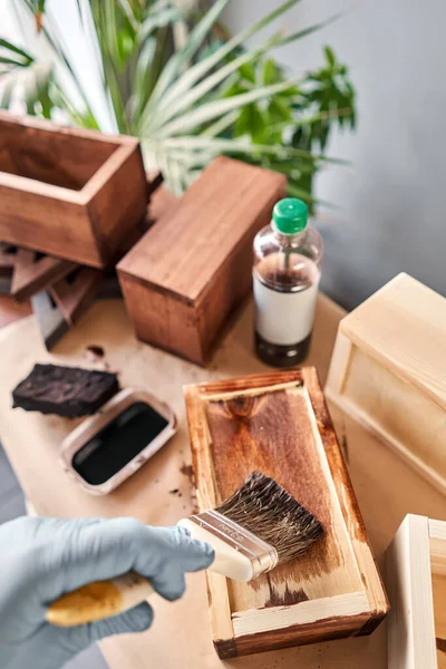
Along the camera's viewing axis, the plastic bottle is 71.5 cm out.
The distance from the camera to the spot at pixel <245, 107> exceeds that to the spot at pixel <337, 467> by 24.7 cm.
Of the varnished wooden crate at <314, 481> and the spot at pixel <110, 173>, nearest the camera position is the varnished wooden crate at <314, 481>.
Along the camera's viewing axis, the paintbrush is 54.7 cm out.
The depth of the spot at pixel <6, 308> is 86.0 cm.
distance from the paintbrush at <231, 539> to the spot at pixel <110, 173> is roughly 36.7 cm
